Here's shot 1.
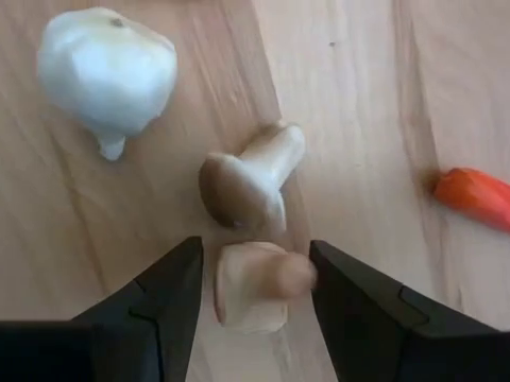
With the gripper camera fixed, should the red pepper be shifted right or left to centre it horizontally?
Left
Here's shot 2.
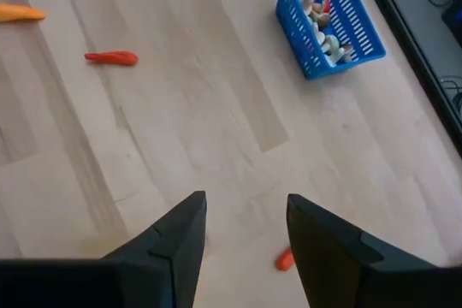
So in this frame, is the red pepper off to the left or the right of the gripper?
Left
